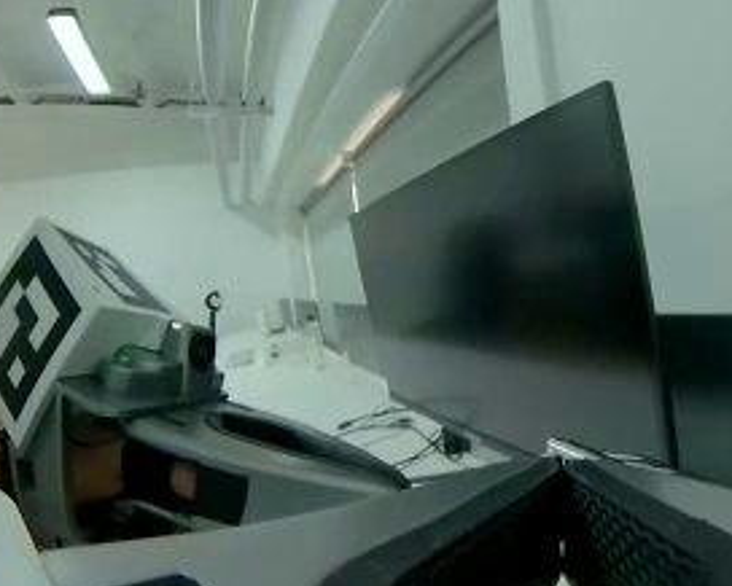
Estimate the distance from the camera to the spot at pixel [719, 25]. Use centimeters. Digits only.
26.3
Tell me whether the spot at pixel [596, 76] is closer to the camera than the spot at pixel [313, 116]. (yes/no)
Yes
distance the spot at pixel [523, 385] and the spot at pixel [601, 552]
Use centimeters. Digits only.
34.0
How much distance separates the camera from the spot at pixel [558, 315] in centimeters? Digits only.
32.4
Estimate the camera's range to the spot at pixel [197, 291]. Use centimeters. Digits only.
436.4
distance from camera to the spot at pixel [523, 385] in centimeters? Digits only.
40.0
What's the distance to the spot at pixel [601, 552] from the camera position in centimeters? Digits only.
7.8
